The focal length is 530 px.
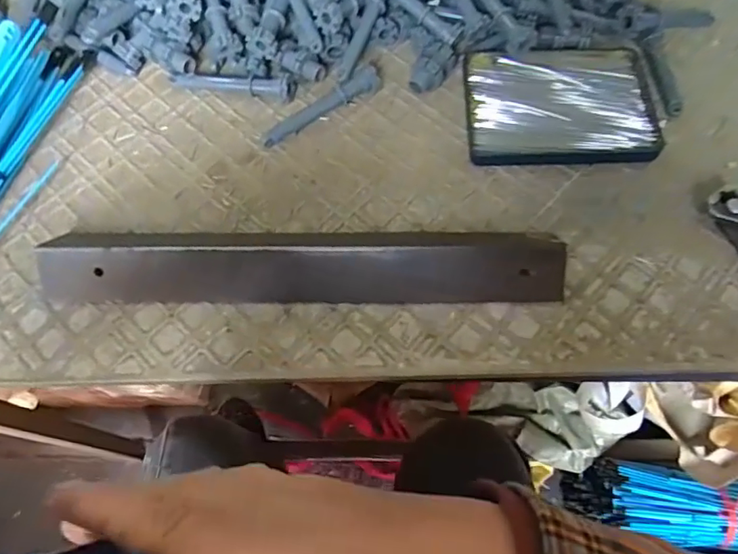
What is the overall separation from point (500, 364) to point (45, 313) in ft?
0.920

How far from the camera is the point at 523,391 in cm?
91.3

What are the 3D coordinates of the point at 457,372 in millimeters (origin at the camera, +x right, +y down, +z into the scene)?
(51, 55, 303)

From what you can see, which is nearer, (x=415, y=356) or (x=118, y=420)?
(x=415, y=356)

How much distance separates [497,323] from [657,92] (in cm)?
21.5

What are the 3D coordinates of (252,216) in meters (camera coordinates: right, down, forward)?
(-0.078, -0.041, 0.352)

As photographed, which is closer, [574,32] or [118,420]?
[574,32]

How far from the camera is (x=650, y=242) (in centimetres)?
33.2

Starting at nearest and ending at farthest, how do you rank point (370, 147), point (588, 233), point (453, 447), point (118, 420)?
point (588, 233) → point (370, 147) → point (453, 447) → point (118, 420)

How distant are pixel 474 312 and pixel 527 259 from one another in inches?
1.75

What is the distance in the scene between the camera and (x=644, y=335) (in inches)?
12.17

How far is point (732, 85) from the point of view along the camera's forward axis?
382mm

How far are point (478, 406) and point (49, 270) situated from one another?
30.66 inches

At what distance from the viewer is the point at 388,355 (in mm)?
310

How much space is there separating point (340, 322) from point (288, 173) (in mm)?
117

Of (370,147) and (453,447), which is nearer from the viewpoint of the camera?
(370,147)

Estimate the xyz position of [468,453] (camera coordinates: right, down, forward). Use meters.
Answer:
(0.112, 0.199, 0.591)

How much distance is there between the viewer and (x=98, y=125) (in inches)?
15.31

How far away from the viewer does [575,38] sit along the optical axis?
38.2 centimetres

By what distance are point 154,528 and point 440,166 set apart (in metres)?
0.279

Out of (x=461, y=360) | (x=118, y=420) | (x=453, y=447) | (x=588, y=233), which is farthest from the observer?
(x=118, y=420)

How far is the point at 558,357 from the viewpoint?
12.08 inches

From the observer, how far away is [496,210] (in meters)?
0.348
